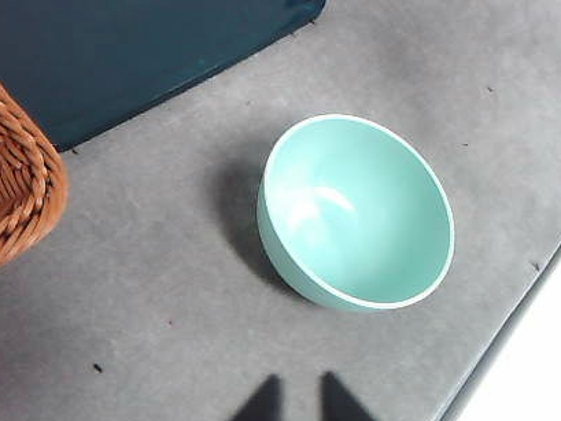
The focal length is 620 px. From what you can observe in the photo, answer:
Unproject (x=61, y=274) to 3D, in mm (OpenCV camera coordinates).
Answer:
(-112, 33, 321)

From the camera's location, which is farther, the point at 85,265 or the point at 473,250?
the point at 473,250

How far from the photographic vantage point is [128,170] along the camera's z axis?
36.2 cm

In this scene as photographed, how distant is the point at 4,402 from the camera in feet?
0.938

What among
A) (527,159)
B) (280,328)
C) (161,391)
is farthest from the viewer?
(527,159)

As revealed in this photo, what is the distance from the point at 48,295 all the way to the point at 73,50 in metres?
0.152

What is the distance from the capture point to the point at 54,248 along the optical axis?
0.326 metres

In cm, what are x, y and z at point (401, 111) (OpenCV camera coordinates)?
(9.2, -7.5, 47.4)

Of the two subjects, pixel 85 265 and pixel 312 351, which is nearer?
pixel 85 265

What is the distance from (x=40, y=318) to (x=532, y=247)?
0.346 m

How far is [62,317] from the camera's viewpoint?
12.28 inches

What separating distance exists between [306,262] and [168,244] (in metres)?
0.085

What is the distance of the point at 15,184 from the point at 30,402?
3.96 inches

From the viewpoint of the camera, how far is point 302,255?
14.97 inches

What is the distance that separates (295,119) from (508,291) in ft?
0.633

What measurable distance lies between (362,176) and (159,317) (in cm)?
15.7

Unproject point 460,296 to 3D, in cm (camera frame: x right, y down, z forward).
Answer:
(12.2, 5.9, 41.7)

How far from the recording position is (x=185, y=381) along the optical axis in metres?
0.321

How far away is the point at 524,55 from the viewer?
0.570 m

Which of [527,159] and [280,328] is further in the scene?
[527,159]

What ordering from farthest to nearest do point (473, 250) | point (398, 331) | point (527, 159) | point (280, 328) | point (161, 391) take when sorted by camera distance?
point (527, 159)
point (473, 250)
point (398, 331)
point (280, 328)
point (161, 391)

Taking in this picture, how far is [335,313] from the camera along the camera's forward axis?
375mm

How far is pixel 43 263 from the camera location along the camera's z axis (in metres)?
0.320
